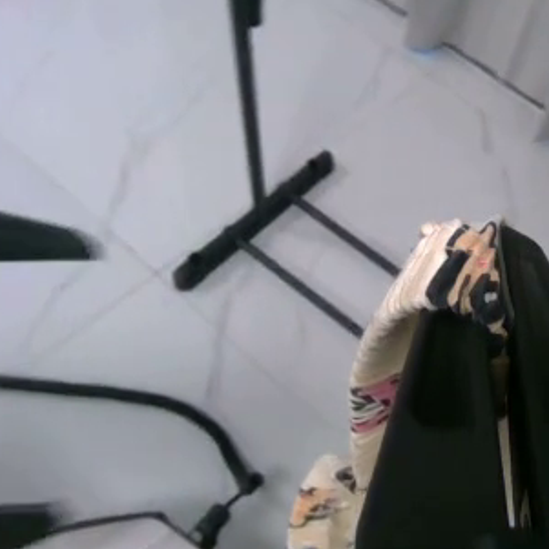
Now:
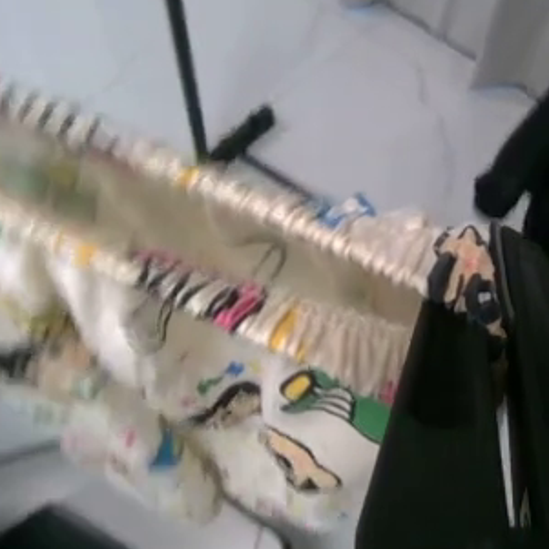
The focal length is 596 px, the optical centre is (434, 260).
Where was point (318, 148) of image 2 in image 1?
[376, 196]
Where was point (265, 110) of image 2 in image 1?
[325, 154]
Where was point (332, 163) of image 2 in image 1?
[391, 212]
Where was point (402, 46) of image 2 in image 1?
[466, 92]
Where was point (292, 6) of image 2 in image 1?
[357, 48]
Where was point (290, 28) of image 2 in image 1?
[354, 70]
